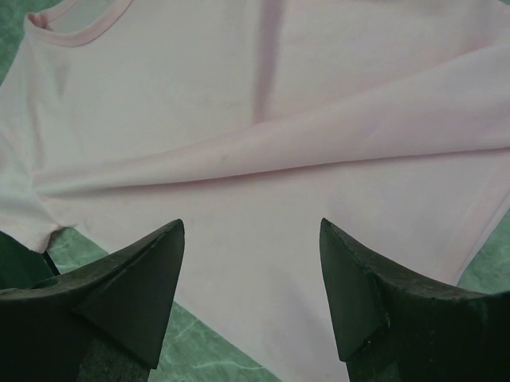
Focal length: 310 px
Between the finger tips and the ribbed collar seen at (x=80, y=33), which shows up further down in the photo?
the finger tips
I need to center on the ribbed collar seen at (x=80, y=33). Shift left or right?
left
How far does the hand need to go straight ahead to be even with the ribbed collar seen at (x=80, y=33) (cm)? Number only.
28.3
